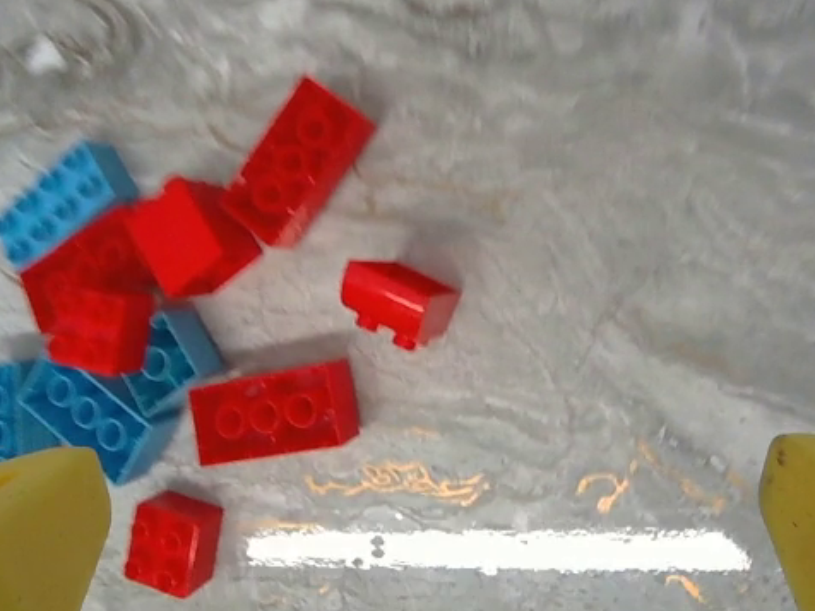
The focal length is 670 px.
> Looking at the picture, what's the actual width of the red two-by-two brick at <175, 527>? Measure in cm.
3.6
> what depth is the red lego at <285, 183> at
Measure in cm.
26.8
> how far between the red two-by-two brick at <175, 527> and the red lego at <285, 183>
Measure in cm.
14.9
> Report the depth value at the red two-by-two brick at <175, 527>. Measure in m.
0.273
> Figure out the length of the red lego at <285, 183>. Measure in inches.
2.5
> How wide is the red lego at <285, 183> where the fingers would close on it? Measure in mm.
35
